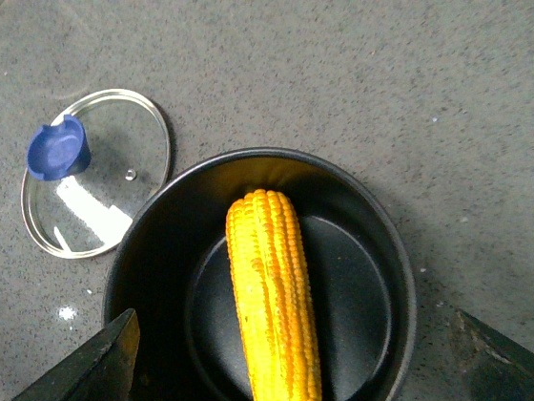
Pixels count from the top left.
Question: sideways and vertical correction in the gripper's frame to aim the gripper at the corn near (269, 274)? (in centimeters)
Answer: Right 0.1 cm; down 6.6 cm.

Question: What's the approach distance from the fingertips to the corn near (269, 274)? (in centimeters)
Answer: About 11.0 cm.

